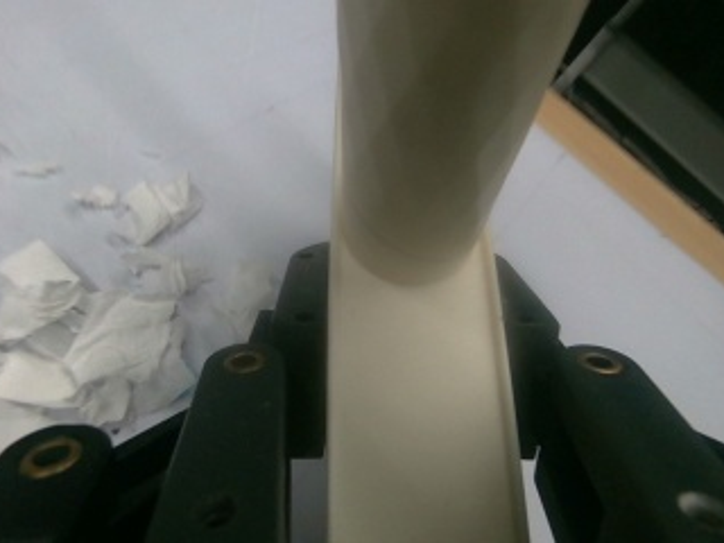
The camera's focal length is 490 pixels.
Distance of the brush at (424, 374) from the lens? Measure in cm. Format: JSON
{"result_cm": 7.7}
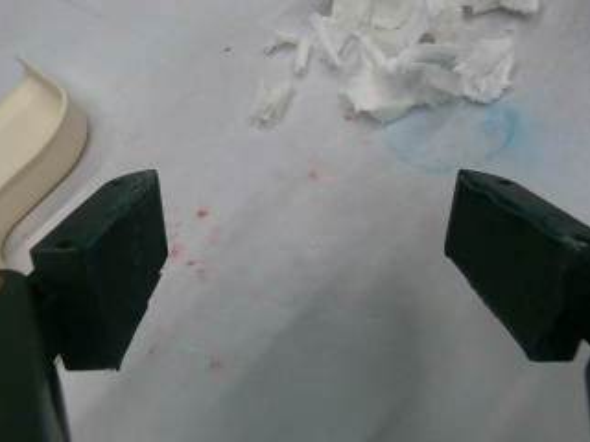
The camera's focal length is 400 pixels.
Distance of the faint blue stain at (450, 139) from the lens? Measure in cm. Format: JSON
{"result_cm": 14.4}
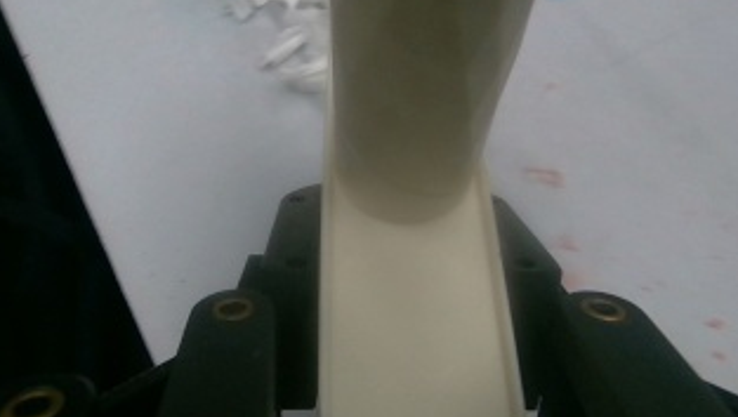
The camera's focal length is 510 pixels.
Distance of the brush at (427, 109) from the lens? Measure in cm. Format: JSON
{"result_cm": 7.5}
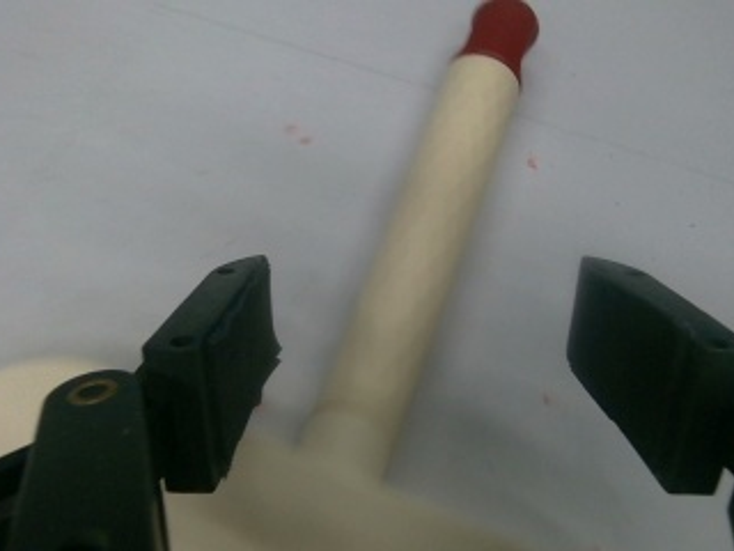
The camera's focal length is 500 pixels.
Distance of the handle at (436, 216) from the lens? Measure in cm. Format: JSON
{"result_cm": 13.5}
